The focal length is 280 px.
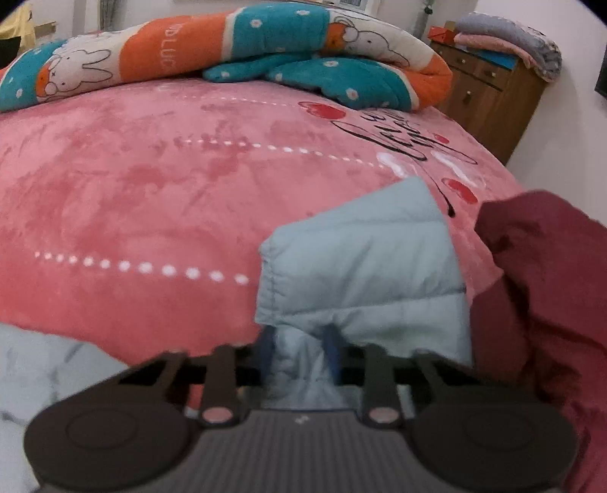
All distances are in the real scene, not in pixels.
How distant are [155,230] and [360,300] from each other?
16.3cm

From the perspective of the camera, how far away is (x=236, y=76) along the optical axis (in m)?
0.481

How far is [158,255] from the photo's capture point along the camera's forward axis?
18.4 cm

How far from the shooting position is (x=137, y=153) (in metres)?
0.261

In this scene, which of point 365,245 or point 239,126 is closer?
point 365,245

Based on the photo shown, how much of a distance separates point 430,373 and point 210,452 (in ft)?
0.201

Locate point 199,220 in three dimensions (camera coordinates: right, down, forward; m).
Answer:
(-0.082, -0.036, 0.213)

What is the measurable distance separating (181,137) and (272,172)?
0.429ft

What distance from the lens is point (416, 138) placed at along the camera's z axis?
433 mm

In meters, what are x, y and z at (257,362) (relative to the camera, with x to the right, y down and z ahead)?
(-0.015, 0.032, 0.089)

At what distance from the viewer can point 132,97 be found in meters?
0.375

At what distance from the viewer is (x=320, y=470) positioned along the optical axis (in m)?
0.039

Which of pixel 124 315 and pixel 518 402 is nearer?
pixel 518 402

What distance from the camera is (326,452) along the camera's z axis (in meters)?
0.045

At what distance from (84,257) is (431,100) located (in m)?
0.746

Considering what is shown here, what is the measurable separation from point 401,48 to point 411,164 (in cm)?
39.1

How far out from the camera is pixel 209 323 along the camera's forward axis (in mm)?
160

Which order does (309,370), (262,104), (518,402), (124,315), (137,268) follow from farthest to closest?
(262,104)
(137,268)
(124,315)
(309,370)
(518,402)

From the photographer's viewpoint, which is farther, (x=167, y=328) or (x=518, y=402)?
(x=167, y=328)

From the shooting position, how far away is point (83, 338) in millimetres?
132

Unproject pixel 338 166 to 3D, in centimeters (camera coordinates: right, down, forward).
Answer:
(3.9, -11.0, 29.9)

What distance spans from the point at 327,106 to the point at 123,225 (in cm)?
40.0

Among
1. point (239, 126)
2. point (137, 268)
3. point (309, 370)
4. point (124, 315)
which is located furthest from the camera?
point (239, 126)
